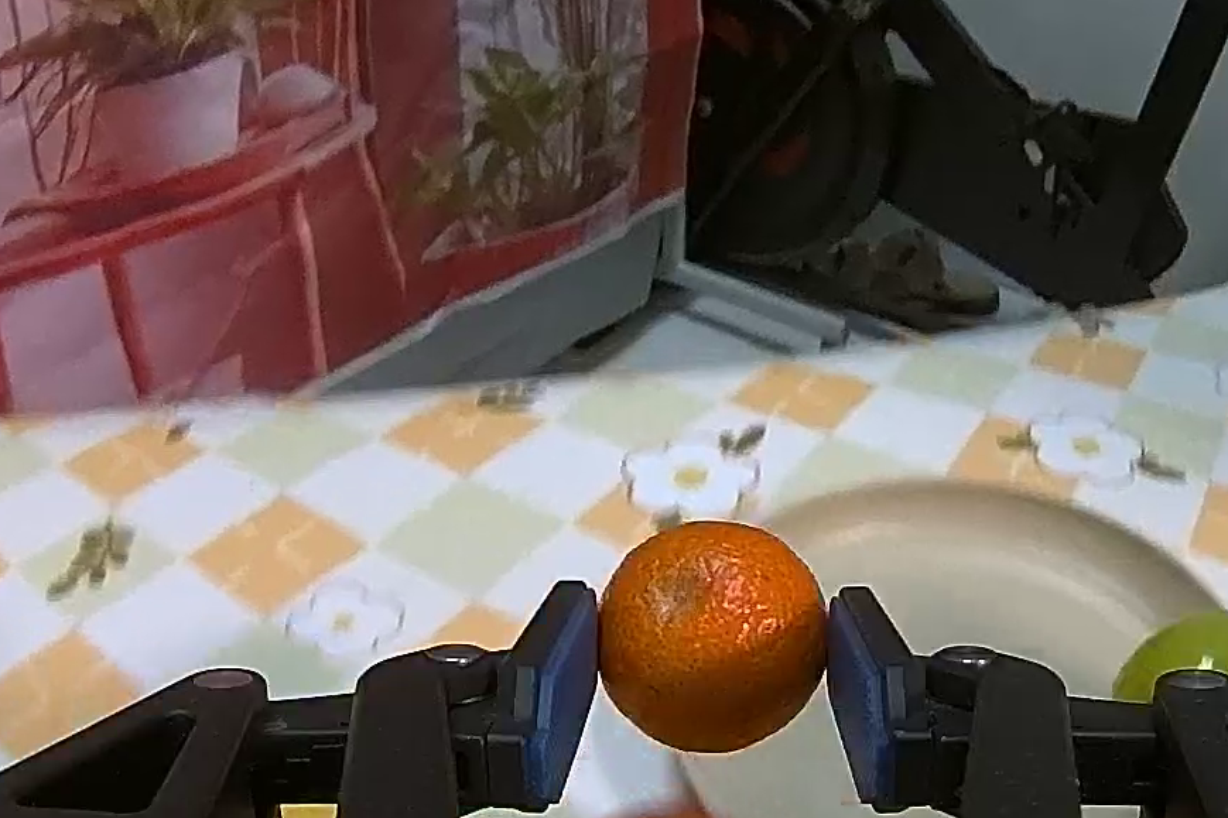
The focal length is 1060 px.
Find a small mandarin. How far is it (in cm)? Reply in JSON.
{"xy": [708, 612], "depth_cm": 14.9}
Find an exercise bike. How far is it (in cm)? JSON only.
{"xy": [810, 127], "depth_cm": 137.9}
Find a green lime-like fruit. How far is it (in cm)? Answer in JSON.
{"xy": [1225, 630], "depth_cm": 23.2}
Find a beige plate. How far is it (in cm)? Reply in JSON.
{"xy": [998, 567], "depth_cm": 38.2}
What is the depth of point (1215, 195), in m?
1.371
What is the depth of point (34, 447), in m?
0.439
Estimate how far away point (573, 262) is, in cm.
128.3
